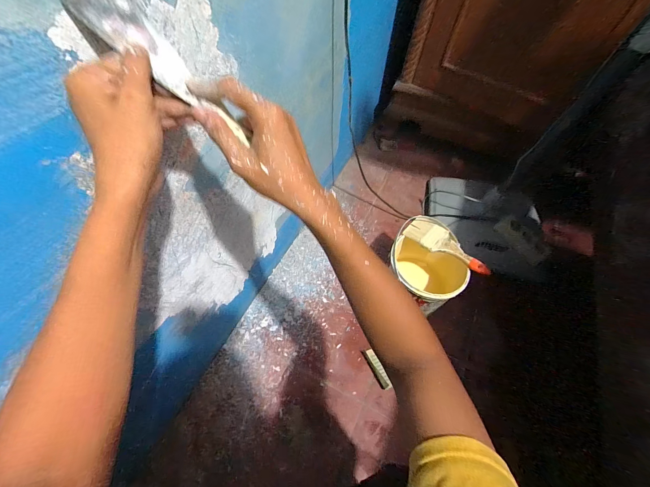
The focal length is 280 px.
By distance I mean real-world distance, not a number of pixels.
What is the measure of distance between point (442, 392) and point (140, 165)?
32.8 cm

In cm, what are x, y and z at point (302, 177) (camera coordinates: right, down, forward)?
(-2.0, -6.0, 25.1)

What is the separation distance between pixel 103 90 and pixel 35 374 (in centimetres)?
20.8

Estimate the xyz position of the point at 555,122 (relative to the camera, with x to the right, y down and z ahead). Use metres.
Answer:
(0.582, -0.306, 0.701)

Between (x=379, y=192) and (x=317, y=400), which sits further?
(x=379, y=192)

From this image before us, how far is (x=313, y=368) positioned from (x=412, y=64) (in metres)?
0.982

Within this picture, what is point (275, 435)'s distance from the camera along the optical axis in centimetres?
61.8

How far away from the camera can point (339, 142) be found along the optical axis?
0.889 meters

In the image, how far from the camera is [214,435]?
613 millimetres

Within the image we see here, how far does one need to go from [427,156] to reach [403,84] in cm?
27.4

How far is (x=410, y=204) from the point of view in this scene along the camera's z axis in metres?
0.974

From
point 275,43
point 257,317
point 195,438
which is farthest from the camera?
point 257,317

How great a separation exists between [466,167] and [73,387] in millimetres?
1116

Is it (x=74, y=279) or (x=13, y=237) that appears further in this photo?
(x=13, y=237)

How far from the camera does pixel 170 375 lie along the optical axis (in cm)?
54.2

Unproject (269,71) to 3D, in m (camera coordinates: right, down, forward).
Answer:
(-0.089, -0.276, 0.445)

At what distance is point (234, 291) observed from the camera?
2.125ft

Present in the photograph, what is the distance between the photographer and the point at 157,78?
9.18 inches

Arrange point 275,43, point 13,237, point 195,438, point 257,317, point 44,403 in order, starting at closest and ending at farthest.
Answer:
point 44,403
point 13,237
point 275,43
point 195,438
point 257,317

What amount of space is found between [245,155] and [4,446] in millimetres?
264

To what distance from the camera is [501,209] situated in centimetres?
86.9

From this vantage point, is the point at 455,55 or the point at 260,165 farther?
the point at 455,55

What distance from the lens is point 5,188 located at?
0.218m
